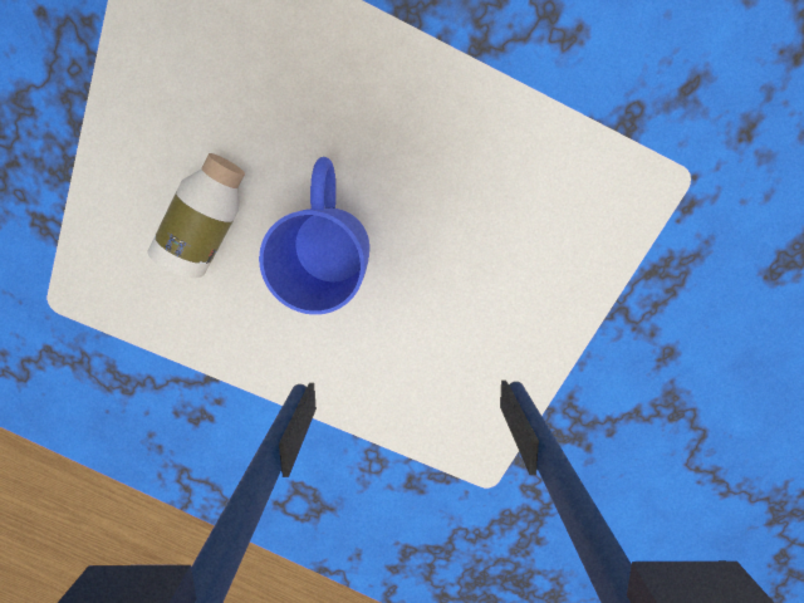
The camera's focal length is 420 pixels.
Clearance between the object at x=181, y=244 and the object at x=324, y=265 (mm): 45
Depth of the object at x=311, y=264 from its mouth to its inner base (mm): 72
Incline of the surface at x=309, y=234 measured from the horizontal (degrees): 0
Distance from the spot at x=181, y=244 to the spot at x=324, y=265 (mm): 116
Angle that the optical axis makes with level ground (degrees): 73
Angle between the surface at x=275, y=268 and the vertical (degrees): 2
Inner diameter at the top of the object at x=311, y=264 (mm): 71
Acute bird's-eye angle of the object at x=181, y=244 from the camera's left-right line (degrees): 56
